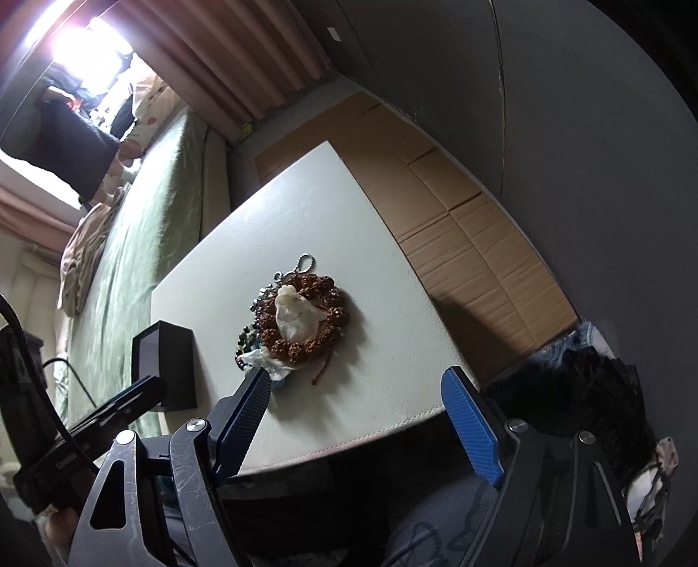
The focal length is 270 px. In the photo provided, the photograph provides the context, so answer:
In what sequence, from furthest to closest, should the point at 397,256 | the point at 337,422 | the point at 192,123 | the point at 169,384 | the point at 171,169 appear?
the point at 192,123
the point at 171,169
the point at 169,384
the point at 397,256
the point at 337,422

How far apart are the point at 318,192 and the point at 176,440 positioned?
11.94 inches

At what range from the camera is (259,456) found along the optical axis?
23.6 centimetres

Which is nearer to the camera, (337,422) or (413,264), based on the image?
(337,422)

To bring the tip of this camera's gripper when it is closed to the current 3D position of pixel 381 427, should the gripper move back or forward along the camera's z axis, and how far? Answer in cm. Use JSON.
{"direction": "forward", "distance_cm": 7.1}

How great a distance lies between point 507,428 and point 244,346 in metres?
0.268

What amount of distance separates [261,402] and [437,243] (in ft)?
2.258

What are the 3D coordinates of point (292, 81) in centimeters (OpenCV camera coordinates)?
(-35.8, -129.2, 116.9)

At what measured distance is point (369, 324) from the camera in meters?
0.234

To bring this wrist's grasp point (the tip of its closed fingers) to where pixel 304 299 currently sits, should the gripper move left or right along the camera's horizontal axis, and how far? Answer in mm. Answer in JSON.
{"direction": "left", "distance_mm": 44}

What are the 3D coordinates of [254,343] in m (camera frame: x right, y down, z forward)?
(-0.104, 0.047, 0.272)

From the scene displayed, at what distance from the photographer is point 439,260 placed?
0.687 m

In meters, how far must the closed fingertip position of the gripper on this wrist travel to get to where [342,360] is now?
0.107

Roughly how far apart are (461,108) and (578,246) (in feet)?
1.419

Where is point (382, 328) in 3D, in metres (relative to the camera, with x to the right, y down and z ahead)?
(0.025, 0.024, 0.227)

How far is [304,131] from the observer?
3.717ft

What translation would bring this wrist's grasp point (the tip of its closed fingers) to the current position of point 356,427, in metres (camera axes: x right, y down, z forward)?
(0.002, 0.071, 0.079)

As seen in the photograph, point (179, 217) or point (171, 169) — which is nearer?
point (179, 217)

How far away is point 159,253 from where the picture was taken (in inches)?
20.28

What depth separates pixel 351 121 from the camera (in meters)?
1.017

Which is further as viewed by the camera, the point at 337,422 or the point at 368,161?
the point at 368,161

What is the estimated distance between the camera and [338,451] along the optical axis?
207 millimetres

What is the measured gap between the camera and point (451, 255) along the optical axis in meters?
0.677

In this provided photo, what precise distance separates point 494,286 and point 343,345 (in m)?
0.522

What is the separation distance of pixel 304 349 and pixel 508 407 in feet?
1.658

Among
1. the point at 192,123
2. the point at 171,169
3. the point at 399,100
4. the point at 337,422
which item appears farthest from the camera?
the point at 192,123

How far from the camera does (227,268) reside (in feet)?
1.125
